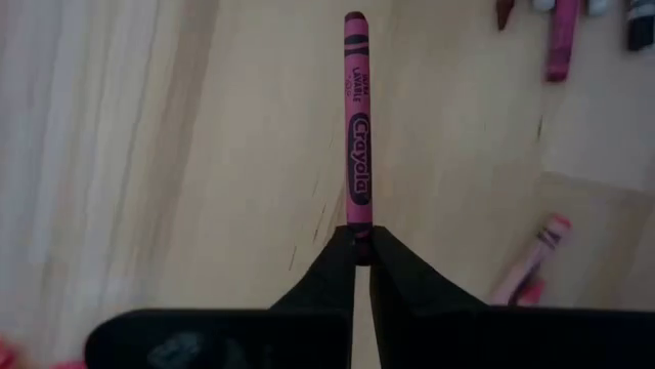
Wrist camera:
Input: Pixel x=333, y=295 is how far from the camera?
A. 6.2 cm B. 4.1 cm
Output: A
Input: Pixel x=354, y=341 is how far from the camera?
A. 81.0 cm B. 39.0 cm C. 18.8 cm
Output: C
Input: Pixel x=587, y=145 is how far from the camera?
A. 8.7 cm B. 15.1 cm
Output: B
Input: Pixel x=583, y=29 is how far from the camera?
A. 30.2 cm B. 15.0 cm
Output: B
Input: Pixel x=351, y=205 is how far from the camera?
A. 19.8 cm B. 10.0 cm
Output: B
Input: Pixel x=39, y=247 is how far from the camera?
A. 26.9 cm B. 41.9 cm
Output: A
